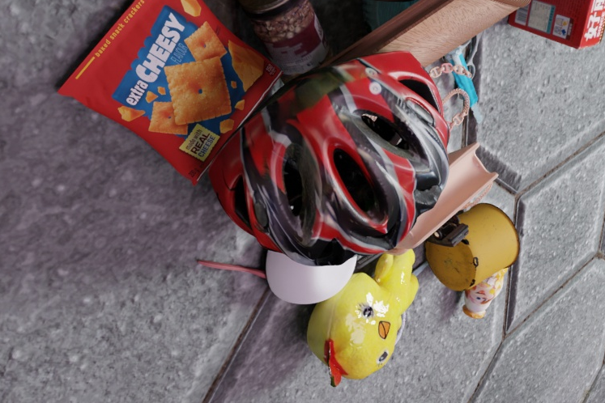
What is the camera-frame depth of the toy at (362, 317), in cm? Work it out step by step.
Edge pixels: (312, 353), (418, 281)
Actual size across the line of sight ≈ 15.7 cm
Apparent size = √((418 - 312)² + (353 - 281)²) = 128 px
Focal length ≈ 740 px
Distance from the camera = focal length × actual size / apparent size = 740 × 15.7 / 128 = 90.8 cm
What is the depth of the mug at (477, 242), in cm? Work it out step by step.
Edge pixels: (430, 268), (513, 222)
Actual size across the line of sight ≈ 13.3 cm
Apparent size = √((513 - 430)² + (268 - 222)²) = 95 px
Distance from the camera = focal length × actual size / apparent size = 740 × 13.3 / 95 = 103.6 cm
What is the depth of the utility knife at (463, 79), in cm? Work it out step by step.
Edge pixels: (455, 48), (480, 123)
Actual size across the line of sight ≈ 10.0 cm
Apparent size = √((480 - 455)² + (123 - 48)²) = 79 px
Distance from the camera = focal length × actual size / apparent size = 740 × 10.0 / 79 = 93.7 cm
